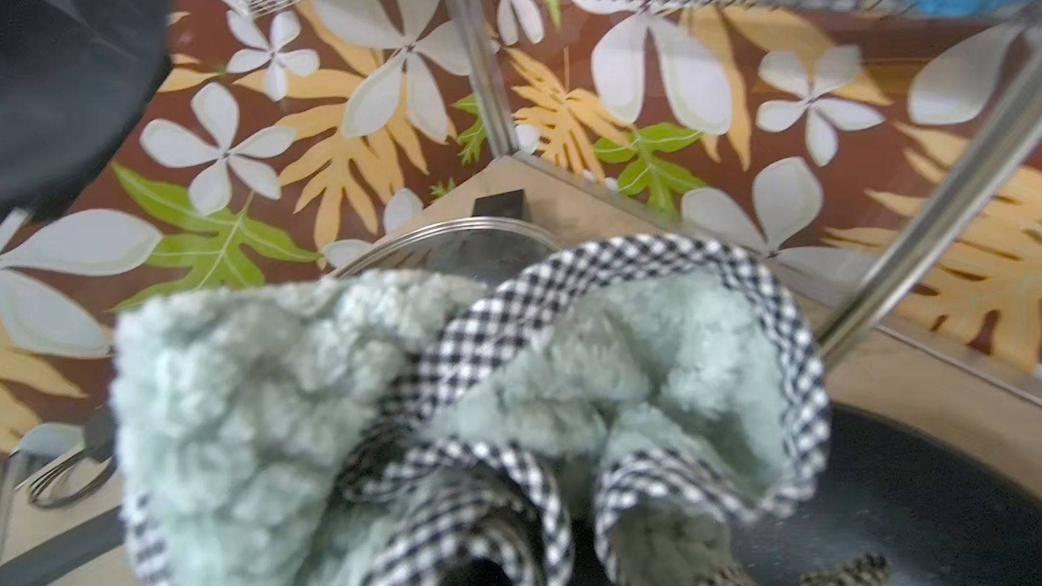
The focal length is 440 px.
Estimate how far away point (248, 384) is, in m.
0.06
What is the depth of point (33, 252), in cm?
46.0
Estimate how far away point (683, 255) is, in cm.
7.2
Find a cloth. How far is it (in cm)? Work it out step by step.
Pixel: (342, 431)
Endpoints: (119, 440), (826, 440)
Span in pixels = 826 - 119 = 707 px
Physical span: about 9.2 cm
Distance = focal length * physical span / span in pixels = 440 * 9.2 / 707 = 5.7 cm
